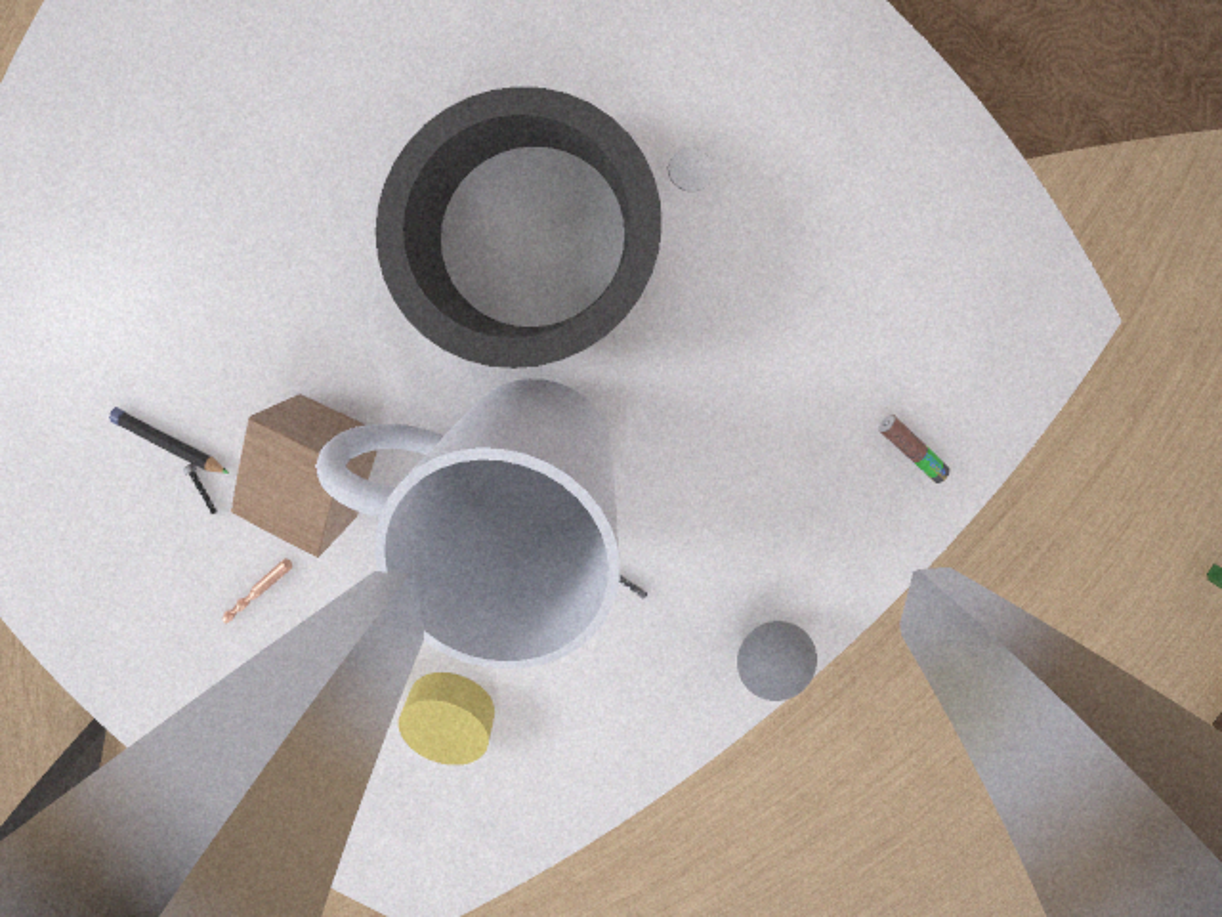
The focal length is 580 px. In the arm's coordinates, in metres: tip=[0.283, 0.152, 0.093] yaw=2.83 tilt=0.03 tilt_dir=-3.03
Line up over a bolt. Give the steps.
Bolt: pixel (632, 587)
Spot straight below the gripper: (630, 411)
Error right in the image ≈ 0.003 m
Error up in the image ≈ -0.083 m
Image right, in the arm's axes = (cos(yaw), sin(yaw)) = (cos(2.83), sin(2.83)) = (-0.952, 0.307)
Image up, in the arm's axes = (-sin(yaw), cos(yaw)) = (-0.307, -0.952)
Move = error right · image right + error up · image up = 0.003 · (-0.952, 0.307) + (-0.083) · (-0.307, -0.952) = (0.023, 0.080) m
New position = tip + move = (0.283, 0.152) + (0.023, 0.080) = (0.306, 0.232) m
Distance to move = √(0.023² + 0.080²) = 0.083 m
Lined up to begin with (within 0.02 m)? 0.083 ≥ 0.02, so no
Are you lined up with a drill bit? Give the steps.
Drill bit: pixel (260, 587)
Spot straight below the gripper: (630, 411)
Error right in the image ≈ -0.194 m
Error up in the image ≈ -0.090 m
Image right, in the arm's axes = (cos(yaw), sin(yaw)) = (cos(2.83), sin(2.83)) = (-0.952, 0.307)
Image up, in the arm's axes = (-sin(yaw), cos(yaw)) = (-0.307, -0.952)
Move = error right · image right + error up · image up = -0.194 · (-0.952, 0.307) + (-0.090) · (-0.307, -0.952) = (0.212, 0.026) m
New position = tip + move = (0.283, 0.152) + (0.212, 0.026) = (0.495, 0.178) m
Distance to move = √(0.212² + 0.026²) = 0.214 m
Lined up (within 0.02 m)? 0.214 ≥ 0.02, so no
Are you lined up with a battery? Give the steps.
Battery: pixel (913, 447)
Spot straight below the gripper: (630, 411)
Error right in the image ≈ 0.131 m
Error up in the image ≈ -0.013 m
Image right, in the arm's axes = (cos(yaw), sin(yaw)) = (cos(2.83), sin(2.83)) = (-0.952, 0.307)
Image up, in the arm's axes = (-sin(yaw), cos(yaw)) = (-0.307, -0.952)
Move = error right · image right + error up · image up = 0.131 · (-0.952, 0.307) + (-0.013) · (-0.307, -0.952) = (-0.121, 0.053) m
New position = tip + move = (0.283, 0.152) + (-0.121, 0.053) = (0.162, 0.205) m
Distance to move = √((-0.121)² + 0.053²) = 0.132 m
Lined up (within 0.02 m)? 0.132 ≥ 0.02, so no
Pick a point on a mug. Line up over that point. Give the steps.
Mug: pixel (497, 522)
Spot straight below the gripper: (630, 411)
Error right in the image ≈ -0.057 m
Error up in the image ≈ -0.047 m
Image right, in the arm's axes = (cos(yaw), sin(yaw)) = (cos(2.83), sin(2.83)) = (-0.952, 0.307)
Image up, in the arm's axes = (-sin(yaw), cos(yaw)) = (-0.307, -0.952)
Move = error right · image right + error up · image up = -0.057 · (-0.952, 0.307) + (-0.047) · (-0.307, -0.952) = (0.069, 0.027) m
New position = tip + move = (0.283, 0.152) + (0.069, 0.027) = (0.352, 0.179) m
Distance to move = √(0.069² + 0.027²) = 0.074 m
Lined up to begin with (within 0.02 m)? 0.074 ≥ 0.02, so no
